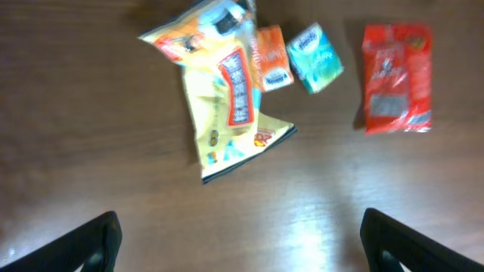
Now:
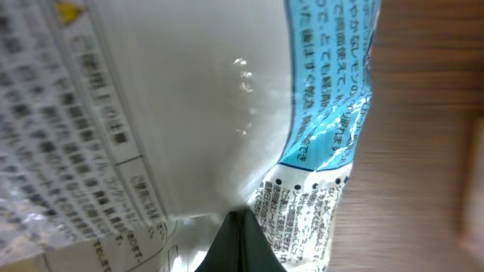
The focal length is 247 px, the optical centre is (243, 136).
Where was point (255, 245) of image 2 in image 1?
on the gripper
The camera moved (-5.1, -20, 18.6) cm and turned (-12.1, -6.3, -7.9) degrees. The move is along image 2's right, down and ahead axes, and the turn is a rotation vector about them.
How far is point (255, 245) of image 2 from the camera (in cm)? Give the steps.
Same point in image 1: it moves with the camera, so can't triangulate
Depth ≈ 6.6 cm
